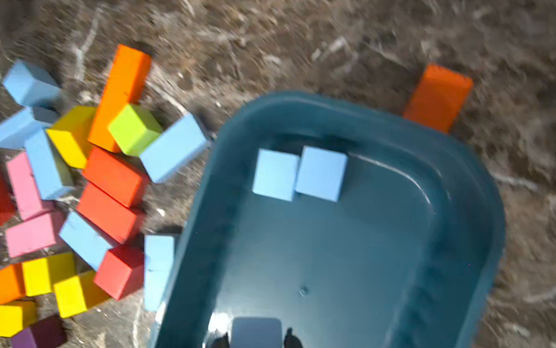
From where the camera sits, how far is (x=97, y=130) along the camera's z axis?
0.870ft

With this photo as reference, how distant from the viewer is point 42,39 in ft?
0.981

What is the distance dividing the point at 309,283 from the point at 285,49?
17.5 centimetres

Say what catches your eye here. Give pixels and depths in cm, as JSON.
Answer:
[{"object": "teal tray", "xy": [496, 229], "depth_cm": 16.3}]

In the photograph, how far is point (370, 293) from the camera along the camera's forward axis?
22.9 centimetres

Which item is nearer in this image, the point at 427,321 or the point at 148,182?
the point at 427,321

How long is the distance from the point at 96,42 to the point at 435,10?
29.8 cm

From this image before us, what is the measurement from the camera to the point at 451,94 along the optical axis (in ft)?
0.703

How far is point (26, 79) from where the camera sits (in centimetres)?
26.6

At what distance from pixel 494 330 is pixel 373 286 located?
0.263 feet

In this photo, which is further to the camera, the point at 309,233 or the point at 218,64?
the point at 218,64

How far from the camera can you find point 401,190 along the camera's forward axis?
22.7cm

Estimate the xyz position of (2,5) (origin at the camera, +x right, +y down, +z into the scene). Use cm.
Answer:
(-30.5, -17.5, 31.0)

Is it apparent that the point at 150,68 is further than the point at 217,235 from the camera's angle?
Yes

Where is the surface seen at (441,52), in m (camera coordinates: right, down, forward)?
(0.116, -0.081, 0.230)

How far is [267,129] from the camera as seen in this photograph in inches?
8.61

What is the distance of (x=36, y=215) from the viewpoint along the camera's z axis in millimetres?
280

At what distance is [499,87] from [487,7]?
2.07 inches
